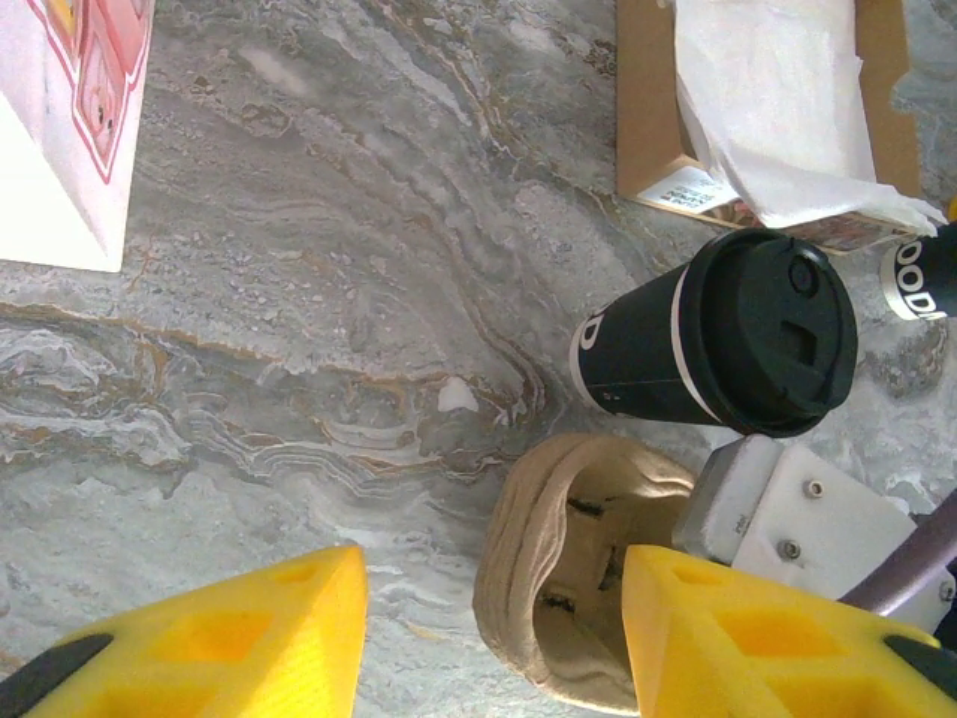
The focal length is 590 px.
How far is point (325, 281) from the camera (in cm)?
27.6
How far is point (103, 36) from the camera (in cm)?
18.9
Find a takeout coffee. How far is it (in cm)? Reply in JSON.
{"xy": [719, 352], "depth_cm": 22.4}
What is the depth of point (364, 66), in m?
0.299
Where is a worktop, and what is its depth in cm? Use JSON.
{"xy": [299, 299], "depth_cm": 27.0}
